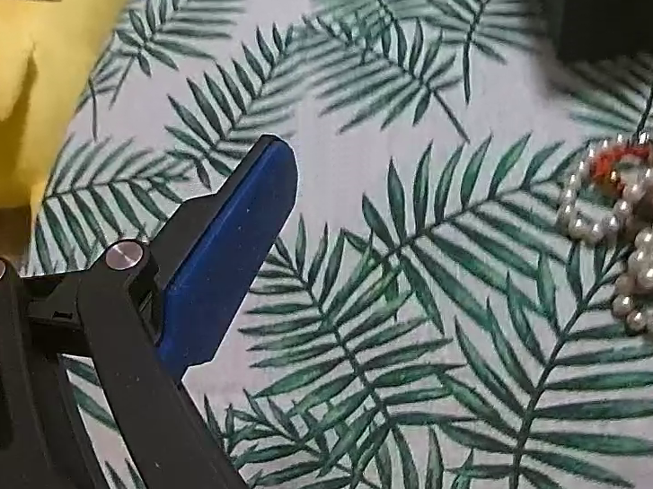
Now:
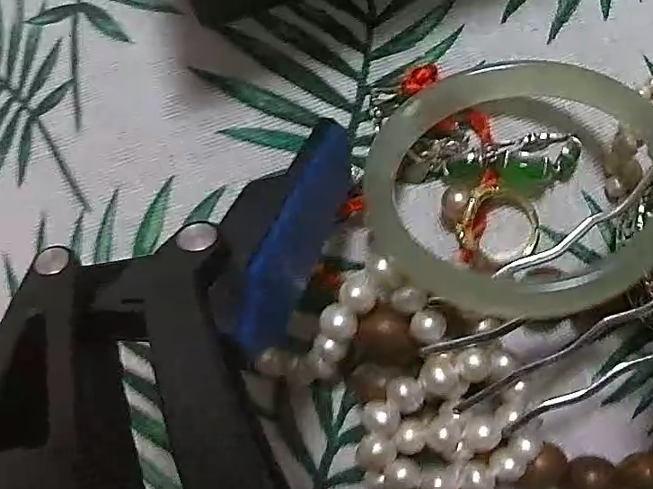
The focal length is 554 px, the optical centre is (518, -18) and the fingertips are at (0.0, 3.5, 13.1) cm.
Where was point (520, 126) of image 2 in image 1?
out of view
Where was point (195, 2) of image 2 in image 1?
[558, 48]
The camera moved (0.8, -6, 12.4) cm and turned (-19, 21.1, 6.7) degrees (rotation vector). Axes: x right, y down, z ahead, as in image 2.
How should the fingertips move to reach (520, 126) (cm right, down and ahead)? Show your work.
In image 1: out of view, so can't triangulate
Depth by eye ≈ 14.7 cm
Right of the camera = (x - centre x) · depth / focal length = (520 - 518) · 14.7 / 554 = 0.1 cm
Down from the camera = (y - centre y) · depth / focal length = (126 - (-18)) · 14.7 / 554 = 3.8 cm
From the fingertips = (right, down, depth) - fingertips = (0.1, 3.8, 14.7) - (0.0, 3.5, 13.1) = (0.1, 0.3, 1.6) cm
If I closed now, would that point be between the fingertips? maybe
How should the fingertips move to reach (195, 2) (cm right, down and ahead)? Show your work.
In image 1: (558, 48)
Lens distortion: too large to triangulate
Depth by eye ≈ 13.1 cm
Right of the camera ≈ -8.7 cm
Down from the camera ≈ 0.5 cm
From the fingertips = (right, down, depth) - fingertips = (-8.7, 0.5, 13.1) - (0.0, 3.5, 13.1) = (-8.7, -3.0, 0.0) cm
If I closed now, would that point be between the fingertips? no
